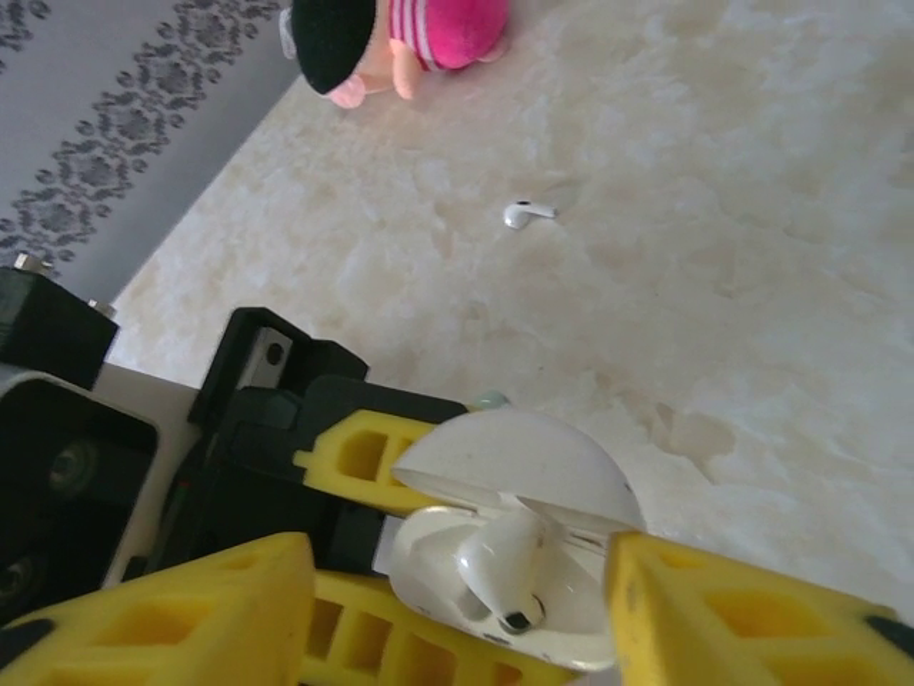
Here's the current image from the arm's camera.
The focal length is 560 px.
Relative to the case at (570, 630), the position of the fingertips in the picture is higher.
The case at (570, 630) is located 2 cm from the end effector's fingertips.
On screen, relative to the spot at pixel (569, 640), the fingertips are higher.
